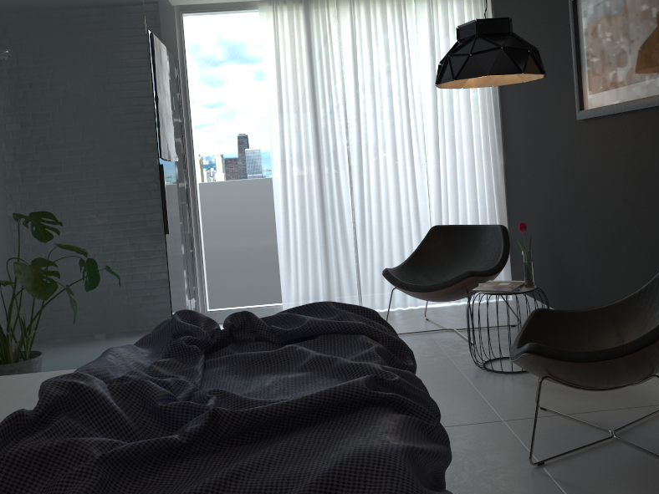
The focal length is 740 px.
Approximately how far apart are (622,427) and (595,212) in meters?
1.47

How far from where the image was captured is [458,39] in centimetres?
396

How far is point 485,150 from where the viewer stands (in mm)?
5827

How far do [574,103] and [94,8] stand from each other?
9.70ft

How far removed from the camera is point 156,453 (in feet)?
5.88

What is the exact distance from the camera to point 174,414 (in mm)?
2001

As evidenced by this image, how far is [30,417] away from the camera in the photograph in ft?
5.83

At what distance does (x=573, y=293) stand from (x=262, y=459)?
3.35 m

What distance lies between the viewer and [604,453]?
2854 mm

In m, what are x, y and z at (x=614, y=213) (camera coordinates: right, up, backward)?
(1.52, 0.18, -3.91)

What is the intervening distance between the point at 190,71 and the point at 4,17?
158cm

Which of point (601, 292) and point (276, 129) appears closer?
point (601, 292)

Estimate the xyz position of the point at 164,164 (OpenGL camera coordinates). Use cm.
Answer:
(-106, 54, -476)

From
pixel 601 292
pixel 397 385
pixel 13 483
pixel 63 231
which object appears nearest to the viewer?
pixel 13 483

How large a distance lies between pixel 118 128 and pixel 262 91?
155cm

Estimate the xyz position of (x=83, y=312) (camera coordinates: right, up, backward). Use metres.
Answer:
(-1.53, -0.40, -4.66)

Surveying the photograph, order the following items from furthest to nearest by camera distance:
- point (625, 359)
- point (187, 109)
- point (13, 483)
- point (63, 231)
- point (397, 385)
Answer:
point (187, 109) > point (63, 231) > point (625, 359) > point (397, 385) > point (13, 483)

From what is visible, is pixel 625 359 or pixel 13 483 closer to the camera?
pixel 13 483

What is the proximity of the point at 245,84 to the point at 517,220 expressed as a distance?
2375 millimetres

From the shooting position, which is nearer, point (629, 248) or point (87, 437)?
point (87, 437)

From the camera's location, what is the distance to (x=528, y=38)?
499 centimetres

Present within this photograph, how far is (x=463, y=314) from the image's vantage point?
554 cm

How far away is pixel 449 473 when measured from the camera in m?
2.80
